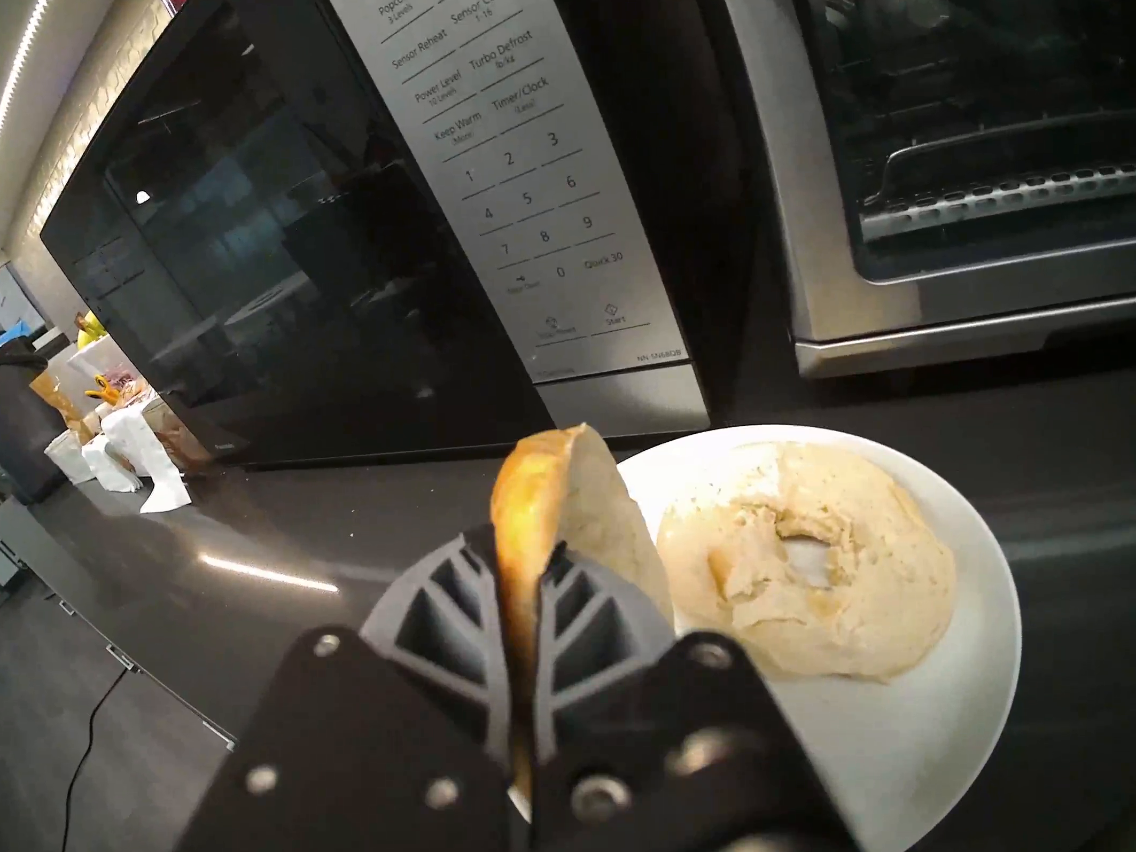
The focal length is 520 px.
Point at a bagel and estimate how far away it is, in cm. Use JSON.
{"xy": [881, 612], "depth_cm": 14.7}
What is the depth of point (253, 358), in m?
0.377
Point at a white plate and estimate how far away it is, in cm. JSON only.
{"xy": [904, 745], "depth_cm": 12.0}
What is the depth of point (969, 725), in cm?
11.2
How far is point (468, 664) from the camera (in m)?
0.081
